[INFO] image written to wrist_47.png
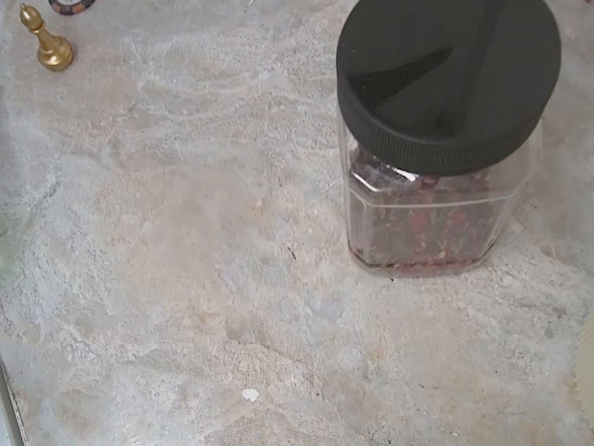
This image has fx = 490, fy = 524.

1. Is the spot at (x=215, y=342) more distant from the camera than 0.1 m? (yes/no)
yes
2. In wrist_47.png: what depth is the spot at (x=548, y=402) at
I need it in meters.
0.245 m
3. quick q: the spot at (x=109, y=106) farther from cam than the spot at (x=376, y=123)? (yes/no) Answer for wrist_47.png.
yes
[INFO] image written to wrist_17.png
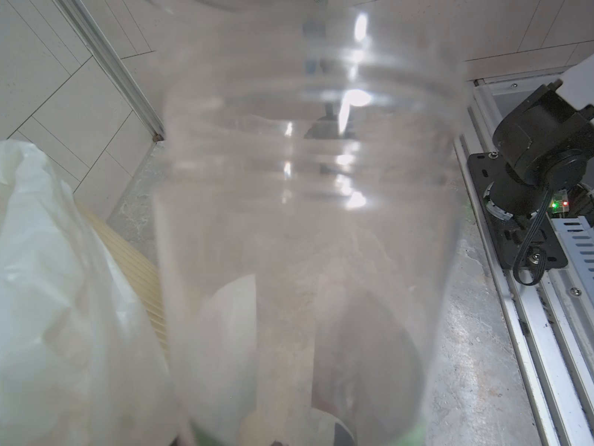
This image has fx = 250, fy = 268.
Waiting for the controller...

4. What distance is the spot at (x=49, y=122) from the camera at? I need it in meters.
0.481 m
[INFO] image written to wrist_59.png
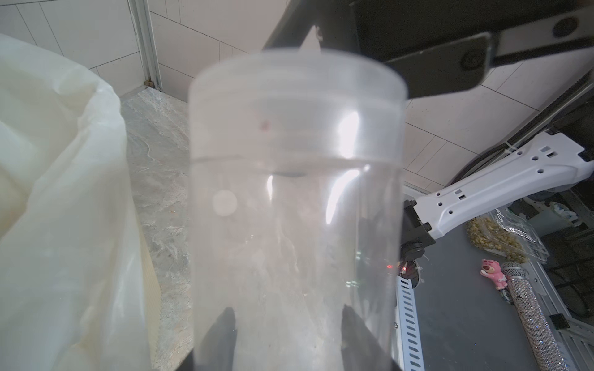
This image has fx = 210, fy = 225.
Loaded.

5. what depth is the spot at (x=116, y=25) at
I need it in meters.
0.519 m
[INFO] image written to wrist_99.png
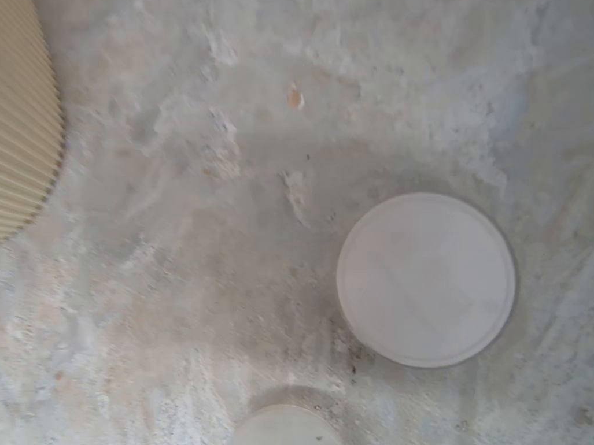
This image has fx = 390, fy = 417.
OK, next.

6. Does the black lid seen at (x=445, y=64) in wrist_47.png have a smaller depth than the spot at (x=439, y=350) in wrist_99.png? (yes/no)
no
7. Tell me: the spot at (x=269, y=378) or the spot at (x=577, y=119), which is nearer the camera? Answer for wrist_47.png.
the spot at (x=269, y=378)
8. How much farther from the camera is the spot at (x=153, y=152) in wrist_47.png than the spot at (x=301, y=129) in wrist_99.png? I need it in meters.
0.163 m
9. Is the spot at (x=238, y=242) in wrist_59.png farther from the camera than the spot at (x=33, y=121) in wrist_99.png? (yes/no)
no
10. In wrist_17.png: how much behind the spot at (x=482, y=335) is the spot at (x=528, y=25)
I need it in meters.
0.173 m
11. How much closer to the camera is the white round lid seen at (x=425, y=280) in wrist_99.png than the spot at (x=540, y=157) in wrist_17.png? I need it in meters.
0.098 m
